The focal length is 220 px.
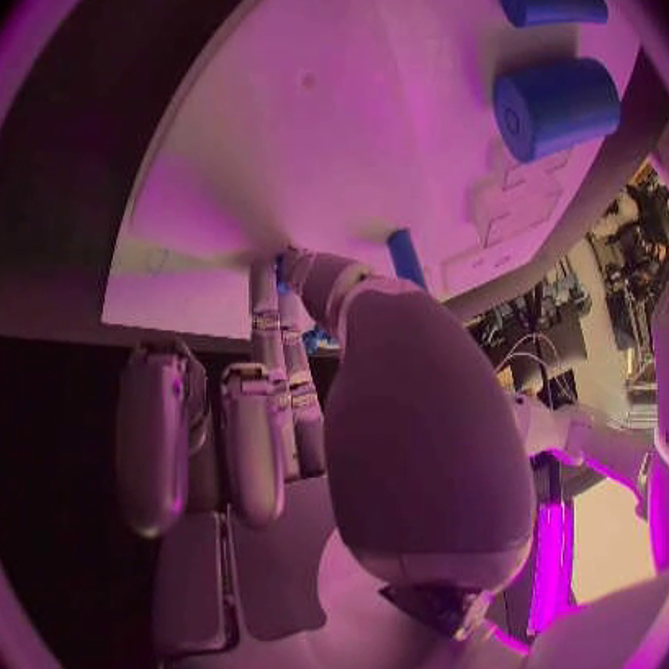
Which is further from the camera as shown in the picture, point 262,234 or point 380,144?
point 262,234

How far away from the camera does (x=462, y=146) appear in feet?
0.295

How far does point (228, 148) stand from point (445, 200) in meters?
0.130

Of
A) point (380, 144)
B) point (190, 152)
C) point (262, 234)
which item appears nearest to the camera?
point (190, 152)

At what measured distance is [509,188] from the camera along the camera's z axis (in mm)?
103

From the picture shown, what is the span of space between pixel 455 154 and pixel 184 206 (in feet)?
0.457

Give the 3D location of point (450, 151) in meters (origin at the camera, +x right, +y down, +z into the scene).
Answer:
(0.061, -0.079, 0.093)

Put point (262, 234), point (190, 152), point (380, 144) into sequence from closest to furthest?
point (190, 152) → point (380, 144) → point (262, 234)

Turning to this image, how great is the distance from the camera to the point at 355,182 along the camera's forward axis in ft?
0.341

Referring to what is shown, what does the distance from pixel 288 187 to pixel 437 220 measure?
0.110 m

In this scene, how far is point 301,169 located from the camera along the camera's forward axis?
0.090m

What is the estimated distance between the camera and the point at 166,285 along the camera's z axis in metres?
0.123

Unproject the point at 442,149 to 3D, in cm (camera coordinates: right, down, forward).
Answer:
(5.5, -7.8, 9.2)

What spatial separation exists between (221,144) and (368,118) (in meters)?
0.059

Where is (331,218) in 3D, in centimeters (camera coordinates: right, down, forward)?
(-0.2, -5.5, 12.4)

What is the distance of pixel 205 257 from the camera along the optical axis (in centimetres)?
11.7

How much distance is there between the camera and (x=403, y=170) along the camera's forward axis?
0.102 metres

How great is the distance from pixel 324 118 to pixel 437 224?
0.375 feet

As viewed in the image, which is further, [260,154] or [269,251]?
[269,251]

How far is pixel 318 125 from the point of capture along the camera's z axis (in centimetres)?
7.3

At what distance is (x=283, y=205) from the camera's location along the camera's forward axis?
0.105 m

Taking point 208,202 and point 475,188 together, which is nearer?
point 208,202

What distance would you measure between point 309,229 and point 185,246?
73 millimetres
